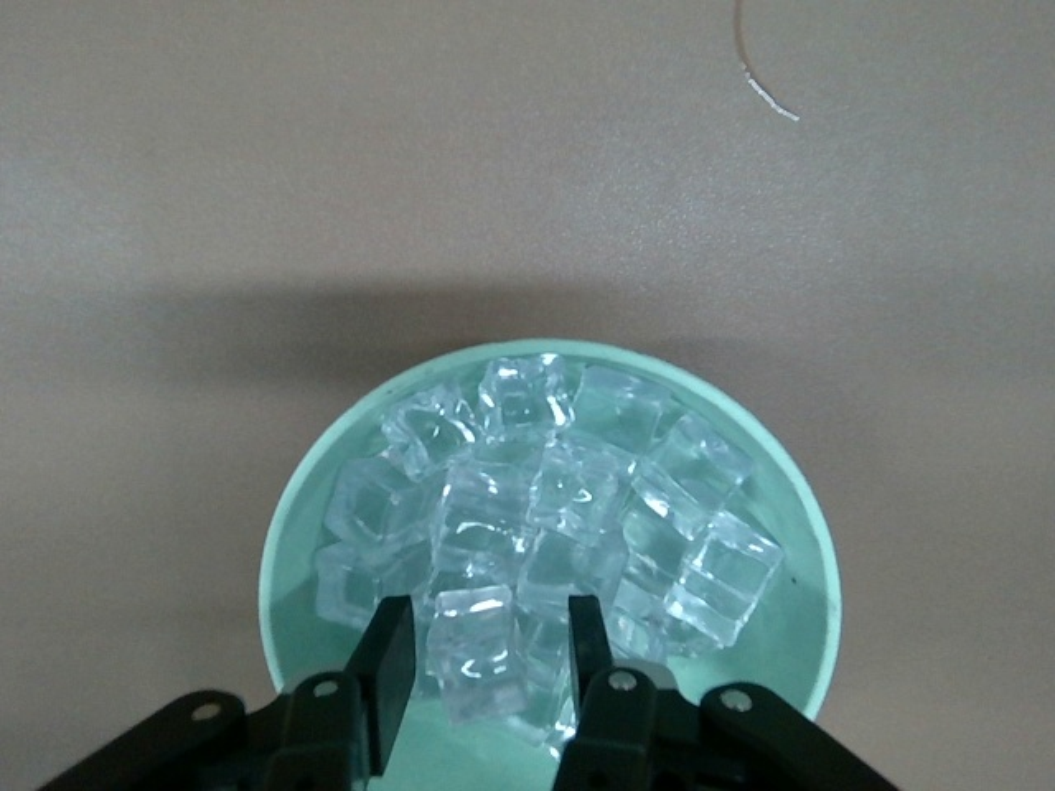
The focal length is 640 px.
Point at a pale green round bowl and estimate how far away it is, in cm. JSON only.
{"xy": [785, 650], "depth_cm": 15.5}
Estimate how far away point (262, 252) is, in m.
0.186
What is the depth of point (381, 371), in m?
0.191
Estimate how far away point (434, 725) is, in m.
0.178
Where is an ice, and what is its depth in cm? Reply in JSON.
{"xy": [731, 564], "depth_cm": 16.1}
